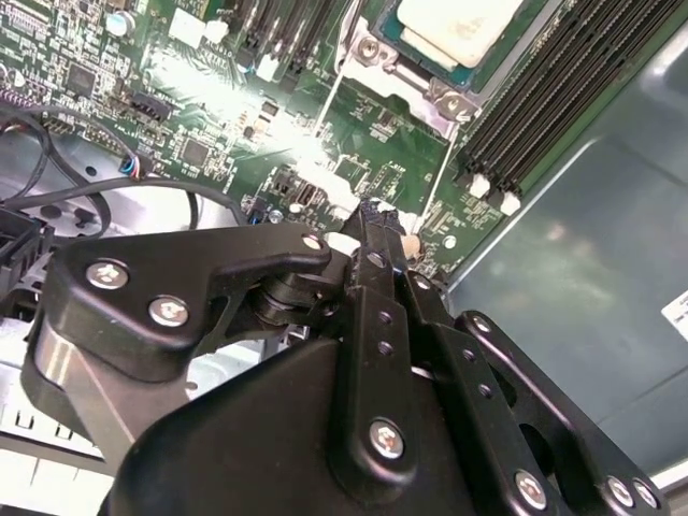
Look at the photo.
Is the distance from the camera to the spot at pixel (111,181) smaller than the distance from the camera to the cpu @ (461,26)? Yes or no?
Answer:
No.
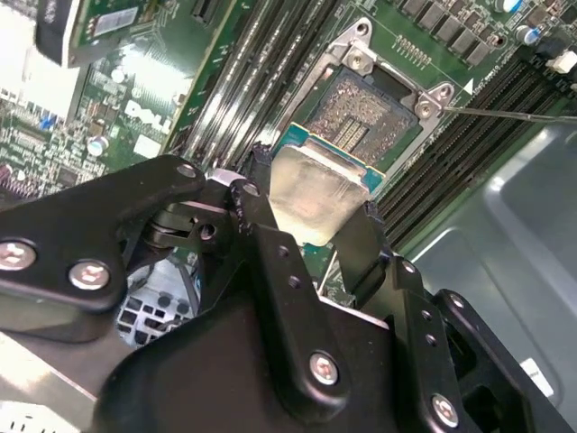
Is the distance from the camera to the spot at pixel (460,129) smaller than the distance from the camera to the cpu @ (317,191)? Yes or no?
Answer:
No.
